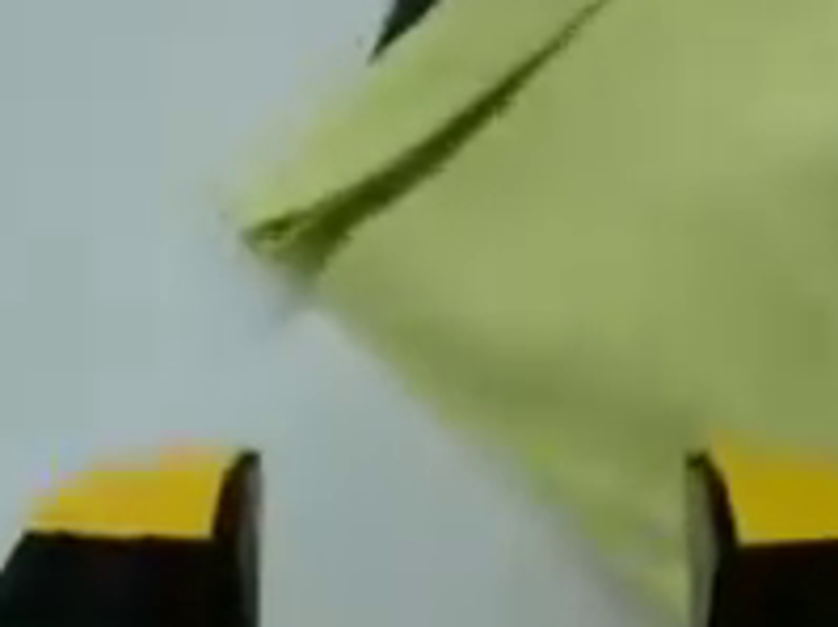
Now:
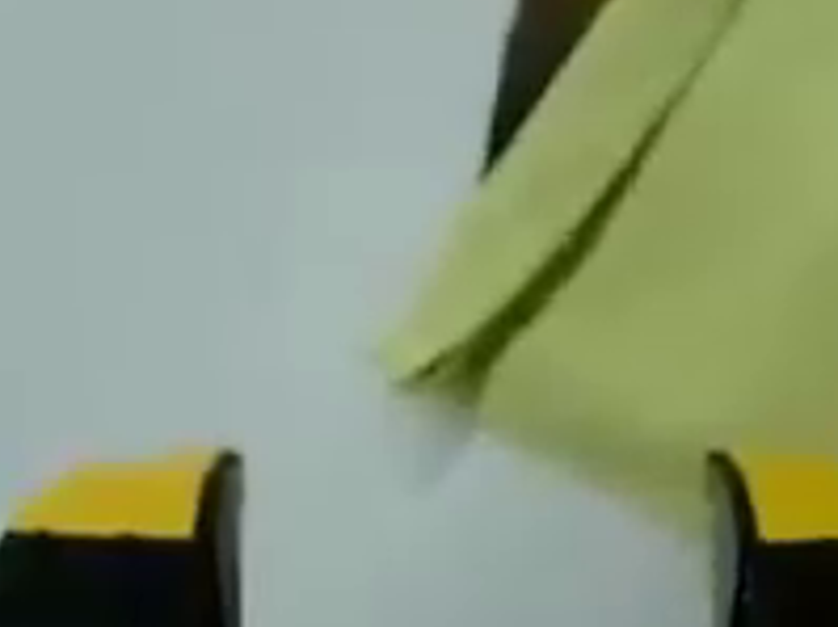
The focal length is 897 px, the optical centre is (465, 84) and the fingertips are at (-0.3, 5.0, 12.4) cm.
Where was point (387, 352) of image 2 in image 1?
[239, 200]
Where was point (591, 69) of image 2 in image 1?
out of view
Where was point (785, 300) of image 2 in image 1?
[641, 238]
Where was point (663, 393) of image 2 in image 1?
[506, 300]
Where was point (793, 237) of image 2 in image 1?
[661, 181]
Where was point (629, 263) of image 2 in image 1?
[495, 169]
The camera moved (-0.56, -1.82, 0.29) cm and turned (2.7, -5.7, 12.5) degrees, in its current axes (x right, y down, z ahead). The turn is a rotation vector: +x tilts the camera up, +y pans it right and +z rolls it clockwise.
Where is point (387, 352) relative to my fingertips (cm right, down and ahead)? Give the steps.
In image 1: (239, 200)
Lens distortion: small
Without the rotation = (239, 200) rotated by (-2.7, 5.7, -12.5) degrees = (364, 277)
Parallax in y = 277 - 352 = -75 px
Pixels from centre = 277 - 84 = 193 px
Depth = (focal length * move down - pixels from centre * move ahead) / parallax = (897 * (-1.82) - 193 * 0.29) / (-75) = (-1632.54 - 55.97) / (-75) = -1688.51 / (-75) = 22.5 cm
Right of the camera: about -2.0 cm
Down from the camera: about 7.0 cm
From the fingertips = (right, down, depth) - fingertips = (-2.0, 7.0, 22.5) - (-0.3, 5.0, 12.4) = (-1.7, 2.0, 10.1) cm
Between the fingers? no
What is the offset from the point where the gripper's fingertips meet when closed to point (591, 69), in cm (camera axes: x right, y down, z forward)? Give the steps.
In image 1: out of view, so can't triangulate
Depth by eye: about 26.1 cm
Right of the camera = (x - centre x) * depth / focal length = (591 - 465) * 26.1 / 897 = 3.7 cm
Down from the camera = (y - centre y) * depth / focal length = (69 - 84) * 26.1 / 897 = -0.4 cm
From the fingertips = (right, down, depth) - fingertips = (3.7, -0.4, 26.1) - (-0.3, 5.0, 12.4) = (4.0, -5.4, 13.7) cm
Between the fingers? no
